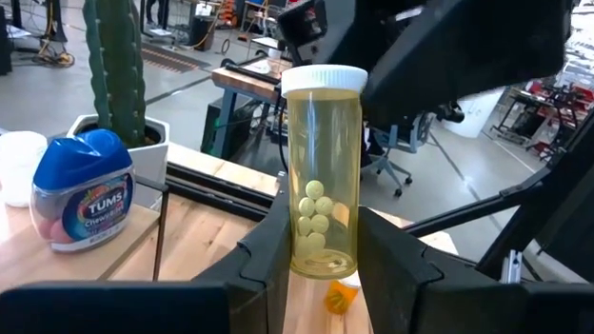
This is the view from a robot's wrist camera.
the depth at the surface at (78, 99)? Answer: 2.734 meters, roughly.
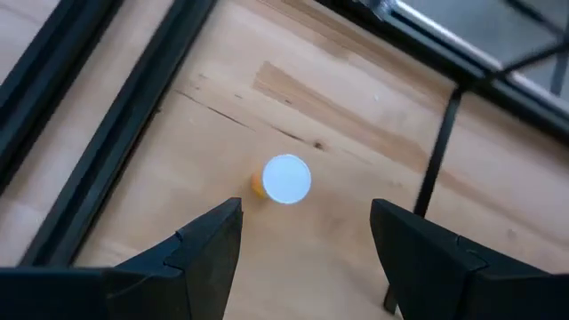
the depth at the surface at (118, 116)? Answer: 0.187 meters, roughly.
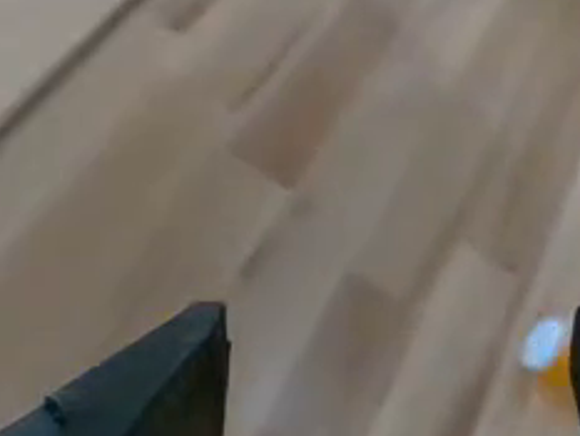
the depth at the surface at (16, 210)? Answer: 0.365 meters, roughly.
